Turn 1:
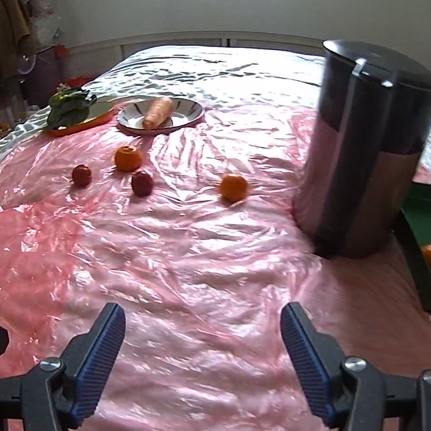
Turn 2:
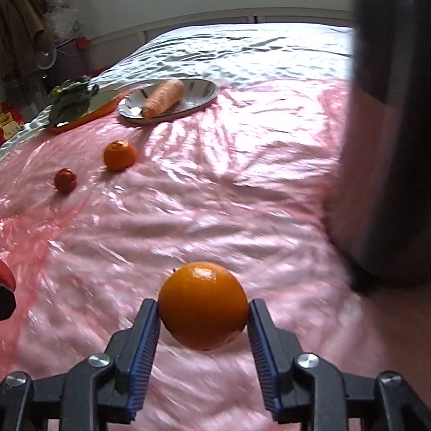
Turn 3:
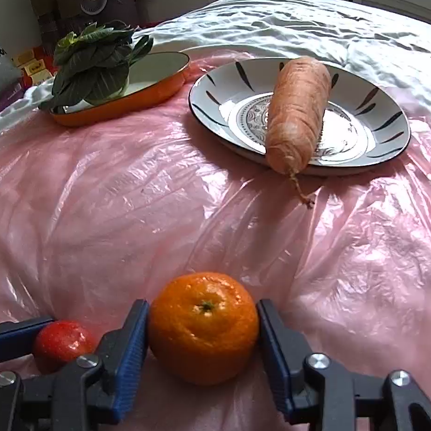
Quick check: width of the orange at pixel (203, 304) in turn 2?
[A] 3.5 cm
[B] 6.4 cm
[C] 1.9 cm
A

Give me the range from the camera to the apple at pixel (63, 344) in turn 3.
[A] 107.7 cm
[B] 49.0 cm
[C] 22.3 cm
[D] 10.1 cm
D

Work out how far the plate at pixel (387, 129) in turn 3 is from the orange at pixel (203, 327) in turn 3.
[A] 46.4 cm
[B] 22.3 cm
B

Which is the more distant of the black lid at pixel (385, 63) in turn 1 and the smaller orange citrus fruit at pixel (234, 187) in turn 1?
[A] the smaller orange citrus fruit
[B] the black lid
A

